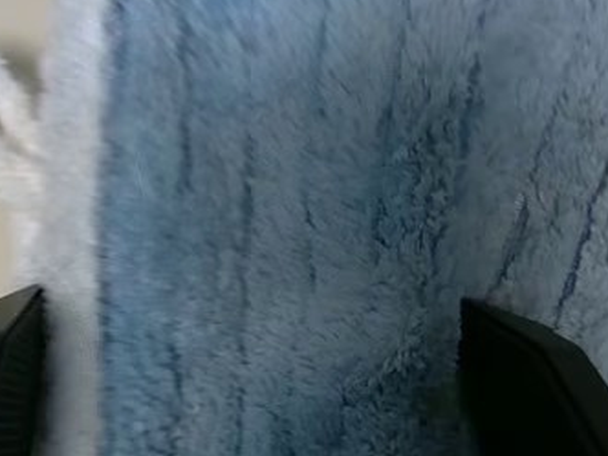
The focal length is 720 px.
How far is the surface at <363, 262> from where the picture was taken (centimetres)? Its depth is about 12.1 centimetres.
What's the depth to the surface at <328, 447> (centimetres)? Approximately 12.0 centimetres.
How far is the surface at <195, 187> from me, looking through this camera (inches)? About 4.6 inches.
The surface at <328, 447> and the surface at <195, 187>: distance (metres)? Around 0.049 metres, point to point.
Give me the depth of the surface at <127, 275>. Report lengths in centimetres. Roughly 11.4 centimetres.
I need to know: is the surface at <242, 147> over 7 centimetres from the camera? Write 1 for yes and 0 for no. 1
